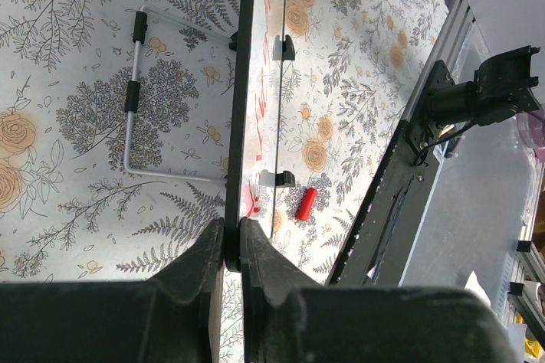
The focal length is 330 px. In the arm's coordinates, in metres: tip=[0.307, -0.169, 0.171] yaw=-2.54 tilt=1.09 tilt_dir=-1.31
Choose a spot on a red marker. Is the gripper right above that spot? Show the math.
Red marker: pixel (310, 194)
Where the gripper would land: (137, 225)
Offset right in the picture ≈ 0.201 m
Offset up in the picture ≈ 0.038 m
Picture right, in the arm's axes = (cos(yaw), sin(yaw)) = (cos(-2.54), sin(-2.54)) = (-0.824, -0.566)
Picture up, in the arm's axes = (-sin(yaw), cos(yaw)) = (0.566, -0.824)
Move = offset right · picture right + offset up · picture up = 0.201 · (-0.824, -0.566) + 0.038 · (0.566, -0.824) = (-0.144, -0.145) m
Goal = tip + move = (0.307, -0.169) + (-0.144, -0.145) = (0.163, -0.314) m
Length of the move = √((-0.144)² + (-0.145)²) = 0.204 m
Lined up (within 0.02 m)? 0.204 ≥ 0.02, so no
